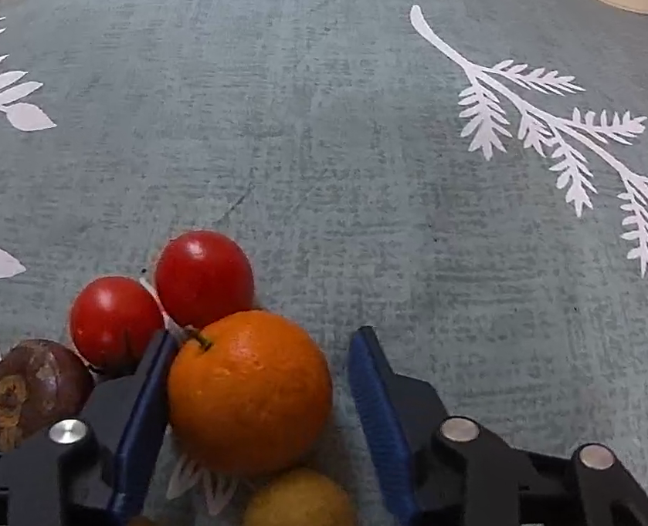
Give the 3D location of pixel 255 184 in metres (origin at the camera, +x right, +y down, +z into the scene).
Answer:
(-0.024, -0.028, 0.165)

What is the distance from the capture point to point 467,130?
178 millimetres

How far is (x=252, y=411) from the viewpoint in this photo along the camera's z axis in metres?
0.093

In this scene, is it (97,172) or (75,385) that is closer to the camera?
(75,385)

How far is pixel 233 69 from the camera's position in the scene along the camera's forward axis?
0.662ft

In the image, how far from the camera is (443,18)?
0.221m

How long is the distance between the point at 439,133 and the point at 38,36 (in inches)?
9.82

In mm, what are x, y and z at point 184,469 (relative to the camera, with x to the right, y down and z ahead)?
(-35, 55, 113)

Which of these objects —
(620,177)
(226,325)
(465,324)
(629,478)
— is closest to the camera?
(629,478)

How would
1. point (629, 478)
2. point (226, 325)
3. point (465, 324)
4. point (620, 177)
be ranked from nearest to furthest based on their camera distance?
point (629, 478)
point (226, 325)
point (465, 324)
point (620, 177)

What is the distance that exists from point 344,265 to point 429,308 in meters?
0.030

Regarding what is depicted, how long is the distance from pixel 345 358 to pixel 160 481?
0.060 m

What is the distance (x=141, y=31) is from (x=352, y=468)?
0.783ft

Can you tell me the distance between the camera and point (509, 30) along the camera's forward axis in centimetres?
21.7

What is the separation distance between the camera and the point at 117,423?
0.260 ft

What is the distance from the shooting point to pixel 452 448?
0.076 m

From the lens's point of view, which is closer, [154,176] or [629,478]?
[629,478]

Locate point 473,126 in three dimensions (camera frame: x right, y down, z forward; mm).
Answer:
(61, -53, 178)

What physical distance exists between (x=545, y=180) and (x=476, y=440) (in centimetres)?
11.8

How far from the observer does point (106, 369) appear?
0.115 m

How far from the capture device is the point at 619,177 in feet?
0.536

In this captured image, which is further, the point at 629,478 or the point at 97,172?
the point at 97,172

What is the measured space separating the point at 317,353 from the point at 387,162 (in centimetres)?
8.9
